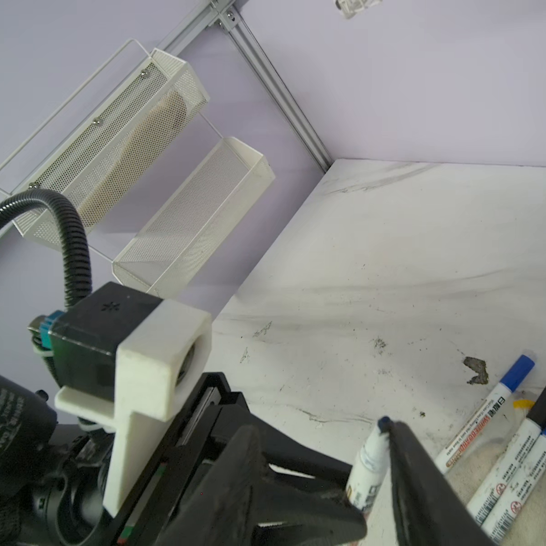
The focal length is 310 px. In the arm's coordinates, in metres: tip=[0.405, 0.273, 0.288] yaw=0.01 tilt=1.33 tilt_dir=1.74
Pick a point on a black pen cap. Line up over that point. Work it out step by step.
Black pen cap: at (544, 406)
Spot straight below the gripper: (496, 543)
Offset right in the image ≈ 0.075 m
Offset up in the image ≈ 0.076 m
Image right, in the arm's axes = (cos(yaw), sin(yaw)) = (cos(0.01), sin(0.01)) = (1.000, 0.010)
Image up, in the arm's axes = (-sin(yaw), cos(yaw)) = (-0.010, 1.000)
Move = offset right · image right + offset up · image up = 0.075 · (1.000, 0.010) + 0.076 · (-0.010, 1.000) = (0.074, 0.077) m
New position = tip + move = (0.405, 0.273) + (0.074, 0.077) = (0.479, 0.350) m
Length of the move = √(0.074² + 0.077²) = 0.107 m
Already lined up (within 0.02 m)? 0.107 ≥ 0.02, so no
